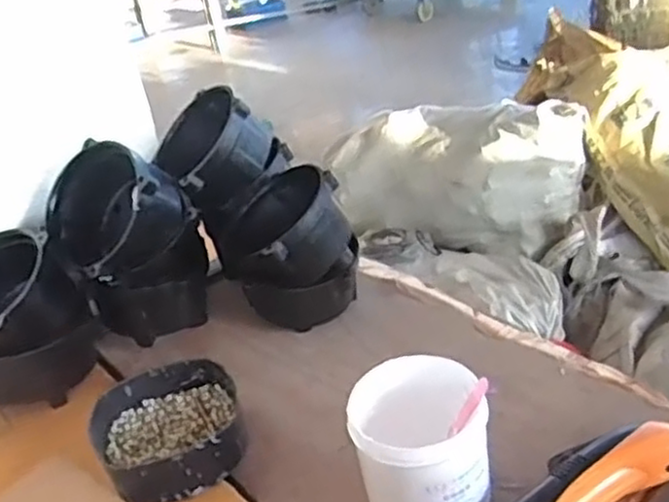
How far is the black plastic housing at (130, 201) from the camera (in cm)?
69.8
